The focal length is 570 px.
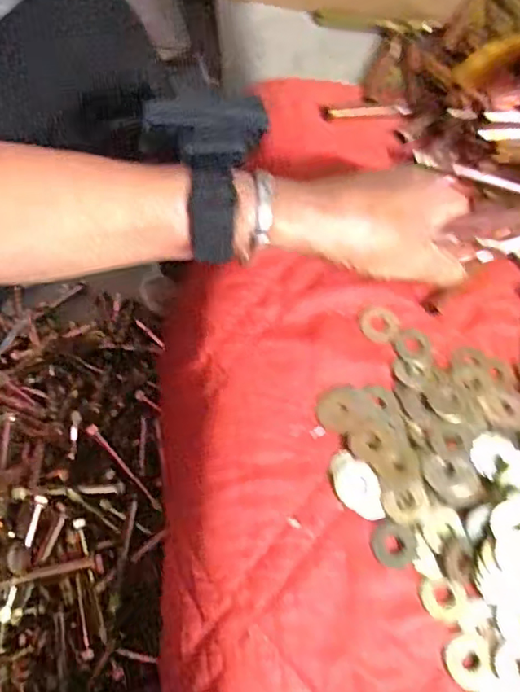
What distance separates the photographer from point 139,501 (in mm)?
559

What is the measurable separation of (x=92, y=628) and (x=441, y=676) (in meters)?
0.311

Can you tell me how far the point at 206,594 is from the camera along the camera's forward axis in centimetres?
33.0

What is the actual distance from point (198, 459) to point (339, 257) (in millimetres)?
144

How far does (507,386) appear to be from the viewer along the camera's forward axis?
1.241 feet

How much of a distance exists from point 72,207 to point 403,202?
0.179 metres

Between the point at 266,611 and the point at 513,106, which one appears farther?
the point at 513,106

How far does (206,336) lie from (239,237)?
8.6 cm

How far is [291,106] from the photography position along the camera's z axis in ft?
1.335

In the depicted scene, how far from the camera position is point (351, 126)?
1.345 feet

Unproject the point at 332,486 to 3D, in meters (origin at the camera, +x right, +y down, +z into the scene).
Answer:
(0.039, 0.079, 0.347)

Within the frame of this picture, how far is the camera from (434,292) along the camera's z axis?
388 mm

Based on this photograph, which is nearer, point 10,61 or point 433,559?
point 433,559

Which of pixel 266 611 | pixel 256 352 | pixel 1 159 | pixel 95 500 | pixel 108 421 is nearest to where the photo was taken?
pixel 1 159

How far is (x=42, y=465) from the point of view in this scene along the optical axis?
0.559 m

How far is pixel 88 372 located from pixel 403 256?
446mm

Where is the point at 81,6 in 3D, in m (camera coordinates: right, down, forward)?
(-0.125, -0.240, 0.363)

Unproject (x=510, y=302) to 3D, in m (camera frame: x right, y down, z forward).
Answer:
(0.160, -0.031, 0.391)

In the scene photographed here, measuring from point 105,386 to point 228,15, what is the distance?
417mm

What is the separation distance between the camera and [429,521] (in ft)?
1.135

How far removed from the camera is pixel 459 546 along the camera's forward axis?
0.345m

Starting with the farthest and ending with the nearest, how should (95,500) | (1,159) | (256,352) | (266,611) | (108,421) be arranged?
(108,421) > (95,500) > (256,352) > (266,611) > (1,159)

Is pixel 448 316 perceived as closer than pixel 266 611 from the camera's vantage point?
No
